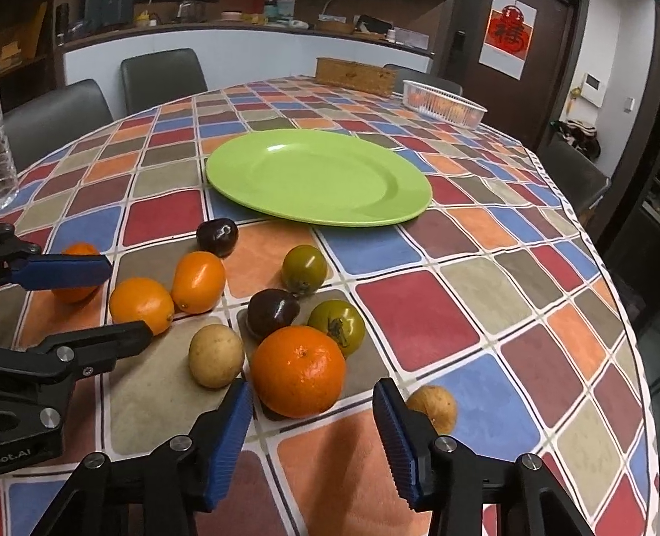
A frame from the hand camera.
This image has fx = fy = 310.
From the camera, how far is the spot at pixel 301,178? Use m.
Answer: The camera is 0.29 m from the spot at pixel 301,178.
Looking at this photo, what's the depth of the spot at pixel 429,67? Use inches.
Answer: Estimated at 62 in.
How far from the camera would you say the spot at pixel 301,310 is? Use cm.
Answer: Depth: 17 cm.
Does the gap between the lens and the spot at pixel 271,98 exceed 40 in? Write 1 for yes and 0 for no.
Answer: 0
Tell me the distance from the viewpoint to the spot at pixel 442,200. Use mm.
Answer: Close to 323 mm.
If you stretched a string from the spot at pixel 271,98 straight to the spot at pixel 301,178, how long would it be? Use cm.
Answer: approx 45 cm
